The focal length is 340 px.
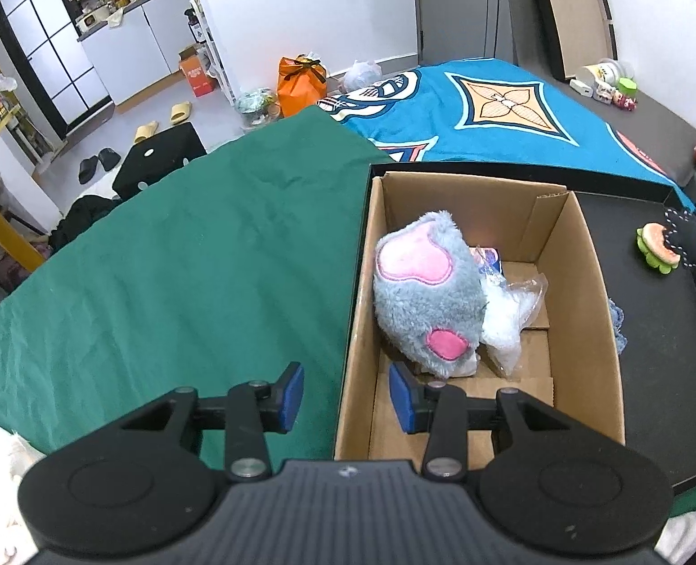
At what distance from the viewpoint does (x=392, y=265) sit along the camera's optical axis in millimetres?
194

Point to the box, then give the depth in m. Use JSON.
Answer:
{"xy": [594, 277], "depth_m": 0.174}

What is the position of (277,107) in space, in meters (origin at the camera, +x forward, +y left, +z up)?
(1.213, 0.286, 0.716)

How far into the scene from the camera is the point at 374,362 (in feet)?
0.738

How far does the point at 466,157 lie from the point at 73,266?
1.965ft

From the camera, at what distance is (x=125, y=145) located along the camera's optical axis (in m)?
1.542

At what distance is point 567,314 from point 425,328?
12.5cm

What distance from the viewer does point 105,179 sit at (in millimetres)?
1336

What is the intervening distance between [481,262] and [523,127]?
29.5cm

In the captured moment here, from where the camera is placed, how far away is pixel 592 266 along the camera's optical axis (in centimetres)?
17.7

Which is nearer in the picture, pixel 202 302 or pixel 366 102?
pixel 202 302

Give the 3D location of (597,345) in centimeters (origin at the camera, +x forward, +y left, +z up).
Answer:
(16.4, -15.6, -3.9)

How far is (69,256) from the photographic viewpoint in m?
0.414

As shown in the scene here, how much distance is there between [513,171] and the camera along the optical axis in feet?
1.077

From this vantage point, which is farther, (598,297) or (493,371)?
(493,371)

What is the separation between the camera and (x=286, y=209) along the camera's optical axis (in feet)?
1.253

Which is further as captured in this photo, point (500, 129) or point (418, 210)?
point (500, 129)

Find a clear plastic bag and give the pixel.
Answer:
[508, 322]

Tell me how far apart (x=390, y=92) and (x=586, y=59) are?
1.879 feet
